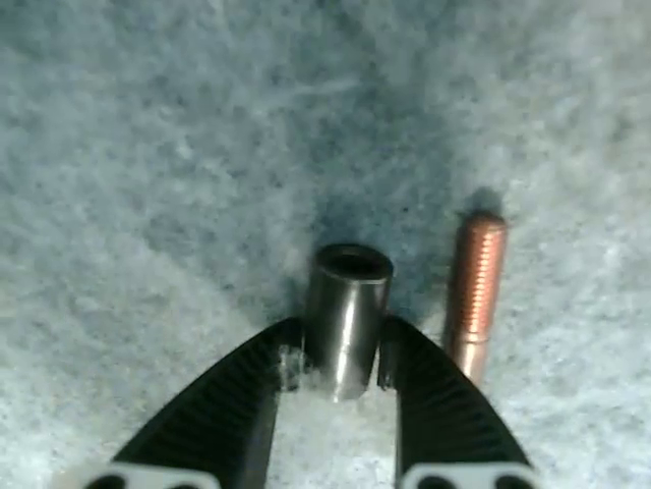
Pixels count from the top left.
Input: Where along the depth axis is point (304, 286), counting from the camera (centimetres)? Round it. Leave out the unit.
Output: 11
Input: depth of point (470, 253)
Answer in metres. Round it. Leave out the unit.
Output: 0.10
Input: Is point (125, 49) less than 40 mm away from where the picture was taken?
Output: no
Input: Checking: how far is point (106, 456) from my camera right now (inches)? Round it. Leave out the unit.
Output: 6
